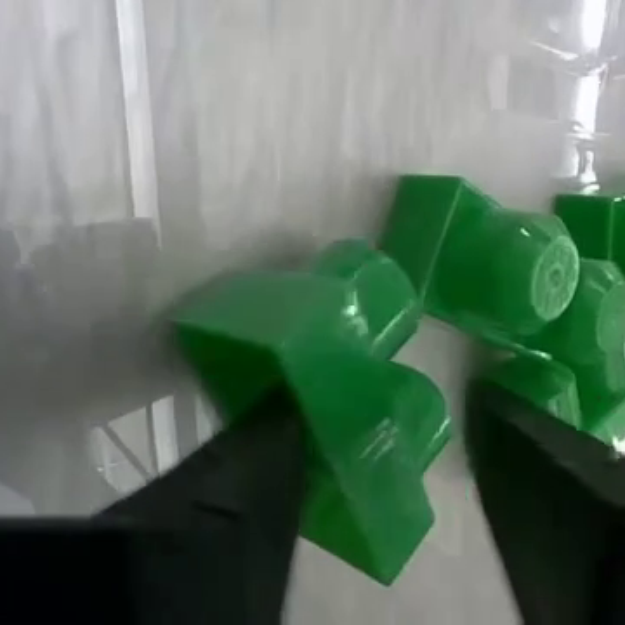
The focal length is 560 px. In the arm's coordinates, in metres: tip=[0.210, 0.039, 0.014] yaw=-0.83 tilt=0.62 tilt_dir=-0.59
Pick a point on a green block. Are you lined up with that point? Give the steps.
Green block: pixel (327, 386)
Where the gripper would land if it went straight down: (382, 405)
Offset right in the image ≈ -0.014 m
Offset up in the image ≈ 0.007 m
Image right, in the arm's axes = (cos(yaw), sin(yaw)) = (cos(-0.83), sin(-0.83)) = (0.675, -0.738)
Image up, in the arm's axes = (-sin(yaw), cos(yaw)) = (0.738, 0.675)
Move = offset right · image right + offset up · image up = -0.014 · (0.675, -0.738) + 0.007 · (0.738, 0.675) = (-0.004, 0.015) m
New position = tip + move = (0.210, 0.039) + (-0.004, 0.015) = (0.206, 0.054) m
Distance to move = √((-0.004)² + 0.015²) = 0.016 m
Lined up (within 0.02 m)? 0.016 < 0.02, so yes
